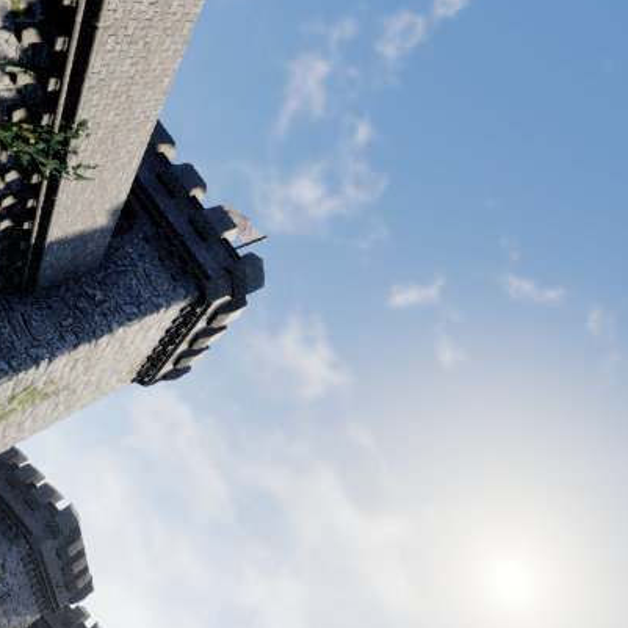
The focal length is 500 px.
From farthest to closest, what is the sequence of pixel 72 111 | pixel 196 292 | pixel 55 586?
pixel 55 586 → pixel 196 292 → pixel 72 111

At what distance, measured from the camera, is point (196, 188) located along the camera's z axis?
23.1 metres

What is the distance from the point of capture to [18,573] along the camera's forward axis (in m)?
34.4

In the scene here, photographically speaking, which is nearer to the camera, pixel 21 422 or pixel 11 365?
pixel 11 365

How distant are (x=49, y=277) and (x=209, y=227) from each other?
719 cm

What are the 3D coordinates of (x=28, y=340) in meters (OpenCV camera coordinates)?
(-9.71, 0.93, 16.70)

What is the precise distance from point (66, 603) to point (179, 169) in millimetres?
37736

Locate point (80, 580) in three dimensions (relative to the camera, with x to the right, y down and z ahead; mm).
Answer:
(-19040, 21510, 39139)

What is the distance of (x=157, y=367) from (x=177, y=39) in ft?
59.7

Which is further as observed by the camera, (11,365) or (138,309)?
(138,309)

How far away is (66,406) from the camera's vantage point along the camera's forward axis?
23.3m

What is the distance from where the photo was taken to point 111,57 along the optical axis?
11.1 meters

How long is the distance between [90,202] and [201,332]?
37.3ft

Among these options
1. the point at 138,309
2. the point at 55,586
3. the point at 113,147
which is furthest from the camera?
the point at 55,586

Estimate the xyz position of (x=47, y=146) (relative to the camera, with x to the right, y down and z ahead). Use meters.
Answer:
(-6.56, -4.05, 12.28)

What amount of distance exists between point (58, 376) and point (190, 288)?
6.15 m

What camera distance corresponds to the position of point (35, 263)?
16.2m

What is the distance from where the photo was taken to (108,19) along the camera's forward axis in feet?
33.7

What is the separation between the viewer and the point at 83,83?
439 inches

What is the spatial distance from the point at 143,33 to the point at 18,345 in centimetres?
1081

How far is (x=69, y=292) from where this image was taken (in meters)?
18.3

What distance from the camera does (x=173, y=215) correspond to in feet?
72.6

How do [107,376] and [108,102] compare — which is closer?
[108,102]
